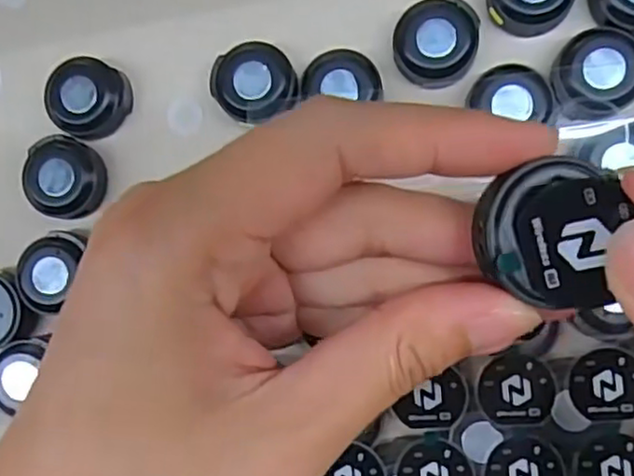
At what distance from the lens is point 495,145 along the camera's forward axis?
129mm

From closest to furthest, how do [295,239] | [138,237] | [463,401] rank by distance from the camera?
[138,237] → [295,239] → [463,401]

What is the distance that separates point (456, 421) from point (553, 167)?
4.73 inches

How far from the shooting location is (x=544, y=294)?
12.9cm

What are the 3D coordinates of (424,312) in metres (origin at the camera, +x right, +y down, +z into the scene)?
(0.022, 0.015, 0.134)

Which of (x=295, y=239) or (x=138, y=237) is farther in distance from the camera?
(x=295, y=239)

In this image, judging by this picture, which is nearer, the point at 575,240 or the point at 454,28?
the point at 575,240

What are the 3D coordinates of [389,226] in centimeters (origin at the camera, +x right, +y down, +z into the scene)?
(1.5, -0.2, 13.9)

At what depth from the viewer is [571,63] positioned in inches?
8.83

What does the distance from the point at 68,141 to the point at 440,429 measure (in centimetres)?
17.0

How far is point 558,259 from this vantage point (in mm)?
126

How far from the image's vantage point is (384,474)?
0.225 m

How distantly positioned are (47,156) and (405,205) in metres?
0.163

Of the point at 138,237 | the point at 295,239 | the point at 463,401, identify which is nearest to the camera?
the point at 138,237

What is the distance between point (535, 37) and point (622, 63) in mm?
30

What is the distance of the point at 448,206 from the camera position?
141 mm

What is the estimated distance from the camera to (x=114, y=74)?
0.247 metres

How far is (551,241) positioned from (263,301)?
6.0 cm

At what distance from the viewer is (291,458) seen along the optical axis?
0.421ft

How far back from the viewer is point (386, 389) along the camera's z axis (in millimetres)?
133

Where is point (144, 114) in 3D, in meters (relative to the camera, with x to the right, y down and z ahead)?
(-0.066, -0.047, 0.254)

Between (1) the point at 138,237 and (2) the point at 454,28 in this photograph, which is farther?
(2) the point at 454,28
